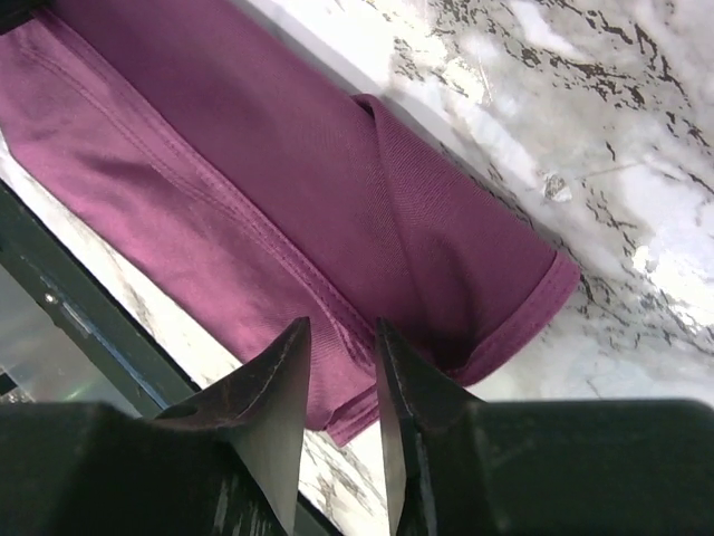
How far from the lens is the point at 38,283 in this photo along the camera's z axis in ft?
1.26

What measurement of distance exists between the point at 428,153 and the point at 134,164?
0.15 meters

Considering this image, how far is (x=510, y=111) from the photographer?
0.374 feet

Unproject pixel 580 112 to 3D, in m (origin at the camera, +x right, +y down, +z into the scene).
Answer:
(0.054, -0.038, 0.106)

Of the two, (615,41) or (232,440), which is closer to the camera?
(232,440)

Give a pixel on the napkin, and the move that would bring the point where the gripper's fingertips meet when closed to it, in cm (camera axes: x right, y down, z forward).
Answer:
[280, 146], offset (-2.1, -6.2, 0.0)

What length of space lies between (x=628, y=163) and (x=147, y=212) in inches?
7.92

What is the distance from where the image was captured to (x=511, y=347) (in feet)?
0.40

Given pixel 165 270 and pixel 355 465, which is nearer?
pixel 165 270

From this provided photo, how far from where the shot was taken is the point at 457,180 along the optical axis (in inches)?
4.76

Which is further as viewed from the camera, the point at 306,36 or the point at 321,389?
the point at 321,389

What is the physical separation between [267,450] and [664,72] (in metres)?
0.11

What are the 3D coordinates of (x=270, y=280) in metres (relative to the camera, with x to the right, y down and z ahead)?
(-0.040, 0.005, 0.196)

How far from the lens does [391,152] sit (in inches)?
4.85

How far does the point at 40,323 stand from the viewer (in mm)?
448

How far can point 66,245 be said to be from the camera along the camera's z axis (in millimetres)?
317

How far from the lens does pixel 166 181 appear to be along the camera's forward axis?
19.9 centimetres

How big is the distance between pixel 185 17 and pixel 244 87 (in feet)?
0.11
